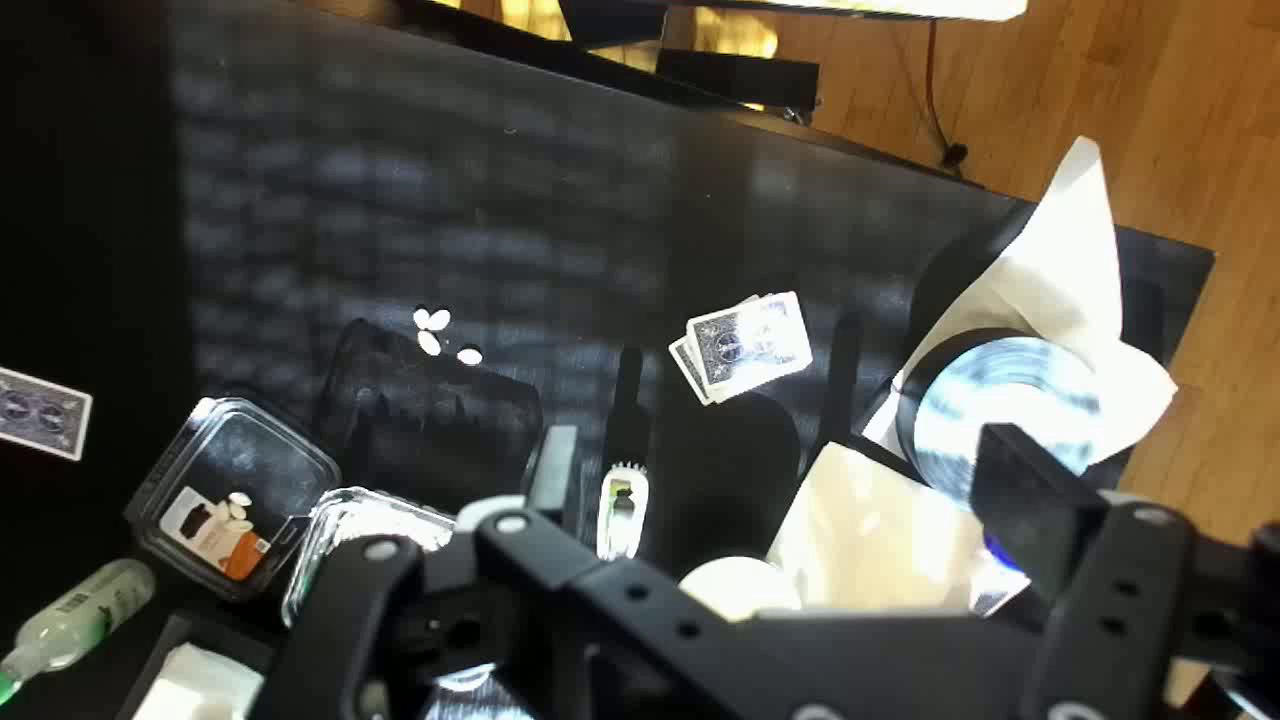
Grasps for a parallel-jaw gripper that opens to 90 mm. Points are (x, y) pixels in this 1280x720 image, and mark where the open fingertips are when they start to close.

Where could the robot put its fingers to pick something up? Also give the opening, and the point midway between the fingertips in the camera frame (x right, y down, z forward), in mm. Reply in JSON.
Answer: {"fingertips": [[589, 500], [656, 504]], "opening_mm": 56, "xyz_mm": [-20, 117, 617]}

